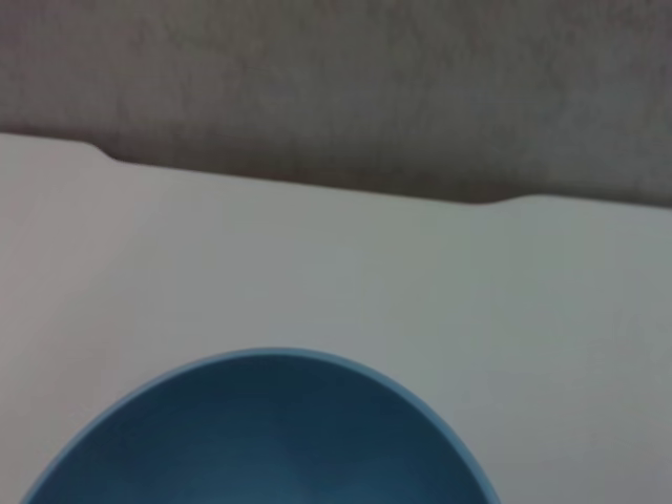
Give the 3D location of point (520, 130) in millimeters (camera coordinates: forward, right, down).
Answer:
(504, 140, -97)

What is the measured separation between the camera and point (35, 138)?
62.4 cm

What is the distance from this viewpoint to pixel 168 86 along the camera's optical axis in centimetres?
55.2

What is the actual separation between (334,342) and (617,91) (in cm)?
27.7

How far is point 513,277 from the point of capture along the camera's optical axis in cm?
45.3

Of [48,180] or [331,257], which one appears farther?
[48,180]

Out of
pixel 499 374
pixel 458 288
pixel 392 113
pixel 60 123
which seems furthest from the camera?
pixel 60 123

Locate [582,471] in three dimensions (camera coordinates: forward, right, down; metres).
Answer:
(0.331, 0.123, 0.113)

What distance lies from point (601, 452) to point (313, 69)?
342 mm

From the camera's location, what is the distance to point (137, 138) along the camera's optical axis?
59.9 cm

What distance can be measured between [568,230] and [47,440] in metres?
0.385

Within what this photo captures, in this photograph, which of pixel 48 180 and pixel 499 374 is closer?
pixel 499 374

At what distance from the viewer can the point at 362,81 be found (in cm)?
50.4

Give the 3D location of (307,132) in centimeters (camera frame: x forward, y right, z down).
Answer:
(54.7, -3.1, -10.4)

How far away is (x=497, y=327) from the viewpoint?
1.360 ft

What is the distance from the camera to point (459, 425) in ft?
1.164

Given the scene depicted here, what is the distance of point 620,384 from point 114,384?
298mm

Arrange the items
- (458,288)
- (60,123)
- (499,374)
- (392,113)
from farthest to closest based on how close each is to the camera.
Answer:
(60,123) → (392,113) → (458,288) → (499,374)

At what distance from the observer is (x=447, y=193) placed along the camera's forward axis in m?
0.557

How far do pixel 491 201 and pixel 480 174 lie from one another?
0.095 ft

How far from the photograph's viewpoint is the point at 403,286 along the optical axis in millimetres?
447

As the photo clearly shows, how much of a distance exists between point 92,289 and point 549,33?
36.8cm

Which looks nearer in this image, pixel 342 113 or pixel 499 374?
pixel 499 374
